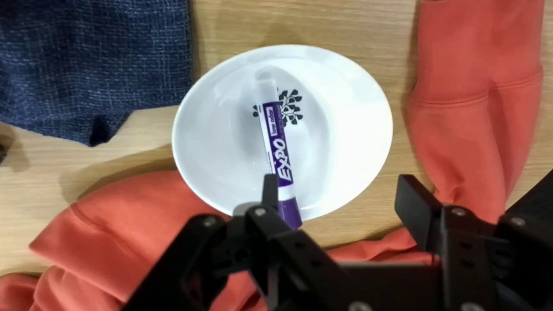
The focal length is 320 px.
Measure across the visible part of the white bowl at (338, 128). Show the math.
Actual span ~ 14.5 cm
Edges: (174, 122), (391, 140)
Apparent span = sqrt((391 - 174)**2 + (140 - 122)**2) = 218 px
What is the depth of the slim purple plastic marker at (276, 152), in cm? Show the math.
Actual span ~ 1.6 cm
Edges: (266, 154), (287, 150)
Apparent span = sqrt((287 - 266)**2 + (154 - 150)**2) = 21 px
Depth = focal length * actual span / apparent span = 320 * 1.6 / 21 = 24.4 cm
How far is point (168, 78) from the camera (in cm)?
22.9
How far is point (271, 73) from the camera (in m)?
0.24
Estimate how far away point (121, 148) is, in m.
0.28
